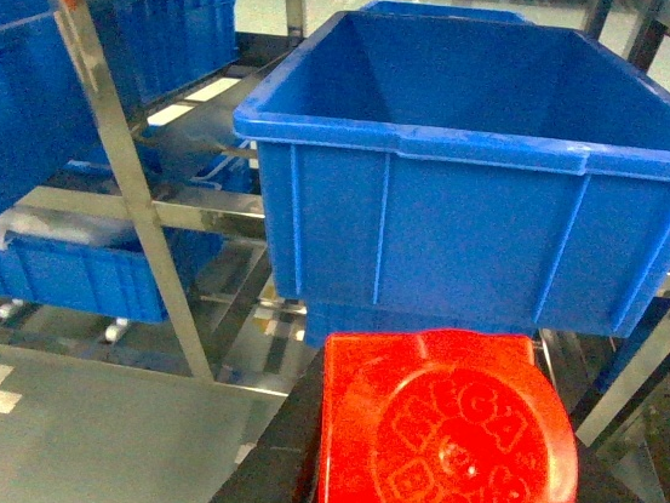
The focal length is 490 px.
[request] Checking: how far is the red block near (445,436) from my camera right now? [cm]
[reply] 6.3cm
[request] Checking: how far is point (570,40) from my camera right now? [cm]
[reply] 68.2cm
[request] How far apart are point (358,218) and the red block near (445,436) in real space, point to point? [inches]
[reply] 12.2in
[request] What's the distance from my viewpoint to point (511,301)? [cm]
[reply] 39.1cm
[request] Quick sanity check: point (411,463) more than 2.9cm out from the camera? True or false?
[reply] True
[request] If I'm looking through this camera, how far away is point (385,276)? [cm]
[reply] 39.9cm
